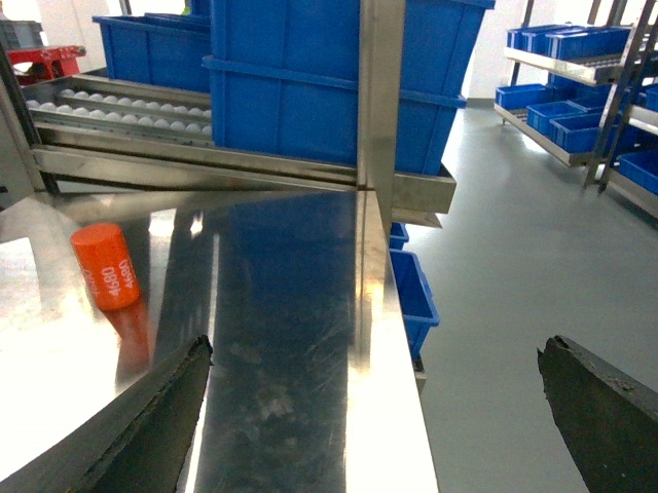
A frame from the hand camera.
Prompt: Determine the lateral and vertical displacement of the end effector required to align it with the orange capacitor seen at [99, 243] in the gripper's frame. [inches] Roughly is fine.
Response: Move 10 inches left and 5 inches down.

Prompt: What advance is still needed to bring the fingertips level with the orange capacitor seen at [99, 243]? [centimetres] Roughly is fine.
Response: Something like 28 centimetres.

